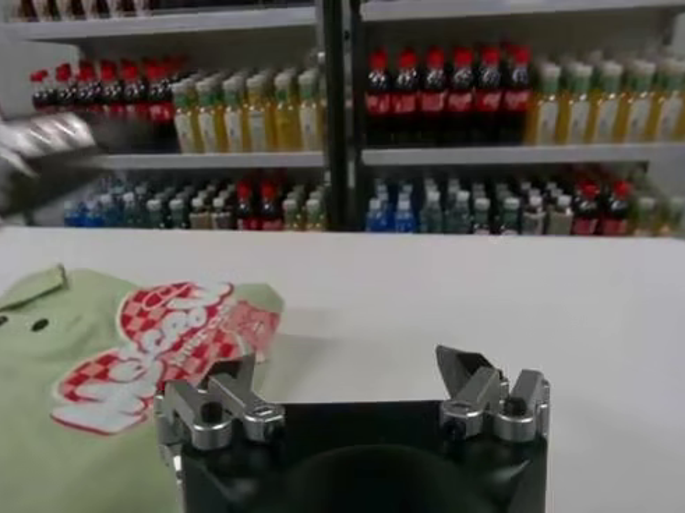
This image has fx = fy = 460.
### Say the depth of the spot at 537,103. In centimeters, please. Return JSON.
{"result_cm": 117.5}

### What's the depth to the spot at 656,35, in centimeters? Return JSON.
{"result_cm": 136.6}

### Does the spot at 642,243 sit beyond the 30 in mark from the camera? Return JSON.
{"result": false}

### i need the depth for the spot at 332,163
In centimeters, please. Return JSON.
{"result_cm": 120.6}

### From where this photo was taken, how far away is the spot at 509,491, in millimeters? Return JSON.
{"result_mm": 135}

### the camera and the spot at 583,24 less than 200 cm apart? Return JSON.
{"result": true}

